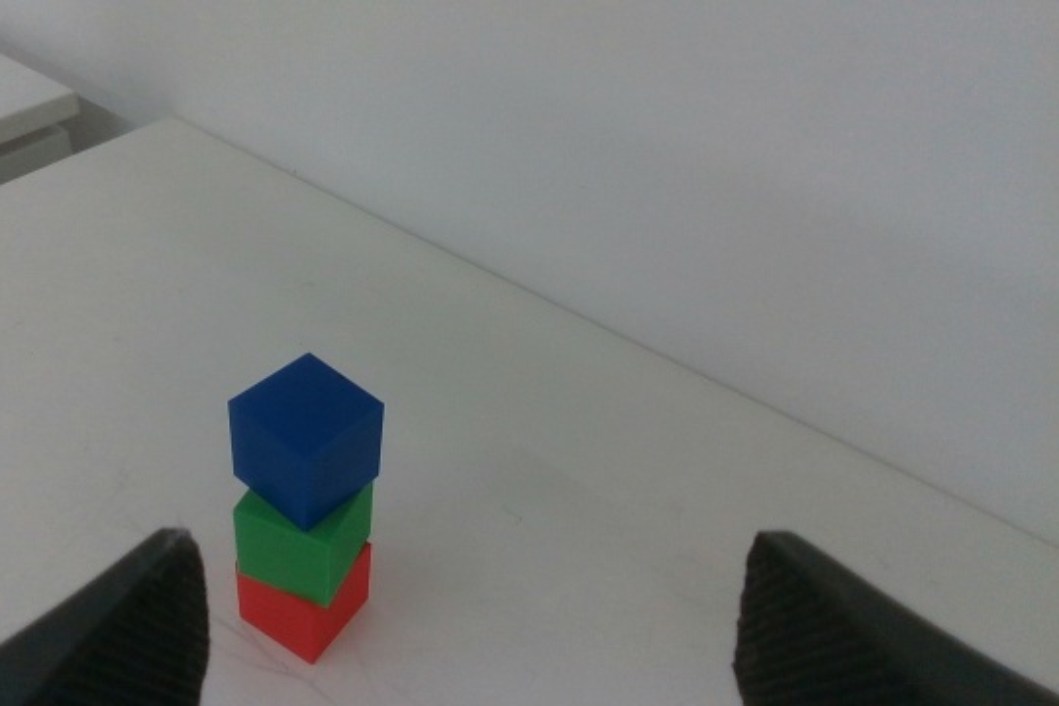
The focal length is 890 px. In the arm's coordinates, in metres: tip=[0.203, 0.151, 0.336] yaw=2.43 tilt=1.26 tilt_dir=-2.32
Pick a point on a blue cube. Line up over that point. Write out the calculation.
Blue cube: pixel (306, 418)
Going straight down, the gripper lands: below the image
Gap right in the image ≈ -0.044 m
Gap up in the image ≈ 0.215 m
Image right, in the arm's axes = (cos(yaw), sin(yaw)) = (cos(2.43), sin(2.43)) = (-0.757, 0.653)
Image up, in the arm's axes = (-sin(yaw), cos(yaw)) = (-0.653, -0.757)
Move = gap right · image right + gap up · image up = -0.044 · (-0.757, 0.653) + 0.215 · (-0.653, -0.757) = (-0.107, -0.191) m
Target = tip + move = (0.203, 0.151) + (-0.107, -0.191) = (0.096, -0.040) m
Length of the move = √((-0.107)² + (-0.191)²) = 0.219 m
Lined up before moving (within 0.02 m)? 0.219 ≥ 0.02, so no
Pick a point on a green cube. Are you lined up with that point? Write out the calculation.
Green cube: pixel (295, 559)
Going straight down, the gripper lands: below the image
Gap right in the image ≈ -0.045 m
Gap up in the image ≈ 0.196 m
Image right, in the arm's axes = (cos(yaw), sin(yaw)) = (cos(2.43), sin(2.43)) = (-0.757, 0.653)
Image up, in the arm's axes = (-sin(yaw), cos(yaw)) = (-0.653, -0.757)
Move = gap right · image right + gap up · image up = -0.045 · (-0.757, 0.653) + 0.196 · (-0.653, -0.757) = (-0.094, -0.178) m
Target = tip + move = (0.203, 0.151) + (-0.094, -0.178) = (0.109, -0.027) m
Length of the move = √((-0.094)² + (-0.178)²) = 0.201 m
Lined up (within 0.02 m)? 0.201 ≥ 0.02, so no
